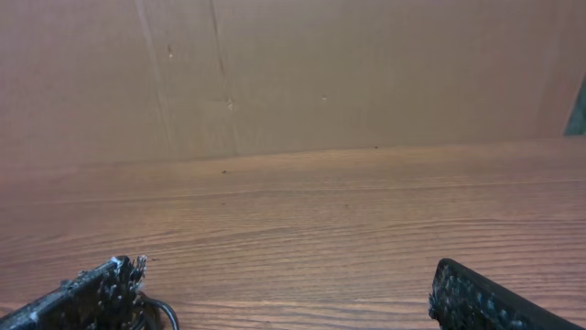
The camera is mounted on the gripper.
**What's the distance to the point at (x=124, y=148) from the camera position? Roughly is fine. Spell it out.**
Sixty-seven centimetres

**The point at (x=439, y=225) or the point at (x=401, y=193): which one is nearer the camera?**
The point at (x=439, y=225)

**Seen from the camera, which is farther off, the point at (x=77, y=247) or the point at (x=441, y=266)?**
The point at (x=77, y=247)

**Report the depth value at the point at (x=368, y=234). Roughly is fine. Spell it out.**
Thirty-eight centimetres

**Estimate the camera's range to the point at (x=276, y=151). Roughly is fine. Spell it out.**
Sixty-five centimetres

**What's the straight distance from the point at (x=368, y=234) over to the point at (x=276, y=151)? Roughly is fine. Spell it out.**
Thirty-two centimetres

